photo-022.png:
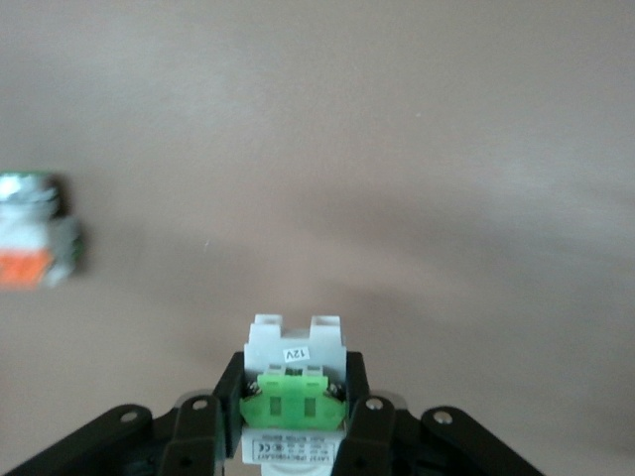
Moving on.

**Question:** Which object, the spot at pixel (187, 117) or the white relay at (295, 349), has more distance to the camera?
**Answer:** the spot at pixel (187, 117)

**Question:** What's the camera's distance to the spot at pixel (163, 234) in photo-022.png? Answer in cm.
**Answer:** around 23.9 centimeters

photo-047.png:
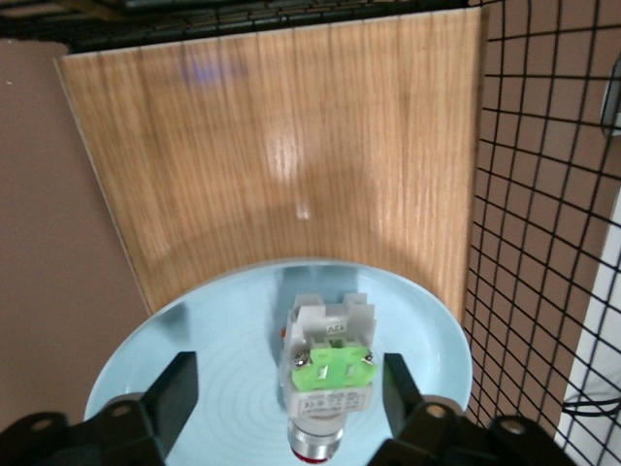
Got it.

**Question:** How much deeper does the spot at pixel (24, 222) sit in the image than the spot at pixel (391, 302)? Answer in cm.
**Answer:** around 11.2 centimeters

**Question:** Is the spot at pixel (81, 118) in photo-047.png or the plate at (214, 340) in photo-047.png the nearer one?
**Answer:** the spot at pixel (81, 118) in photo-047.png

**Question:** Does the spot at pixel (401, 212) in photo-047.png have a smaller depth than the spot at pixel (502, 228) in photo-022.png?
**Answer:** yes

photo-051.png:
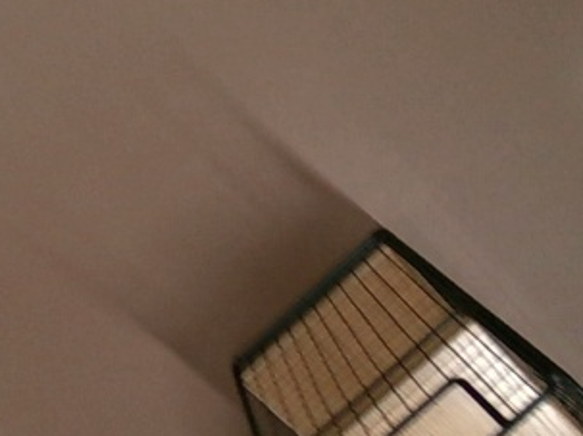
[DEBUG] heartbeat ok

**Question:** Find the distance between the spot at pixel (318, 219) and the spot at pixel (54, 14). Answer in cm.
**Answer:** around 23.6 centimeters

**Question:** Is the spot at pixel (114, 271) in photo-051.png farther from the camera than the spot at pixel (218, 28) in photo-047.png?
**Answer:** yes

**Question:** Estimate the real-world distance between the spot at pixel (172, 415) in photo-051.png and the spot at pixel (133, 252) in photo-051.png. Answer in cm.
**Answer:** around 13.9 centimeters

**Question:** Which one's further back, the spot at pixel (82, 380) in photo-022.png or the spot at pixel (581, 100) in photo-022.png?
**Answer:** the spot at pixel (82, 380) in photo-022.png

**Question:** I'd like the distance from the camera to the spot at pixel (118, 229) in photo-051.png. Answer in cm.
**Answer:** around 53.5 centimeters

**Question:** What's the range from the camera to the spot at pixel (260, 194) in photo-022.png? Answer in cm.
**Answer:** around 23.2 centimeters

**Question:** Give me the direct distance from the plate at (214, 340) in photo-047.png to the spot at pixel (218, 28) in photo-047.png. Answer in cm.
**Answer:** around 12.8 centimeters

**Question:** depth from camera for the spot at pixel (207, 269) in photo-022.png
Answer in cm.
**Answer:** around 24.3 centimeters

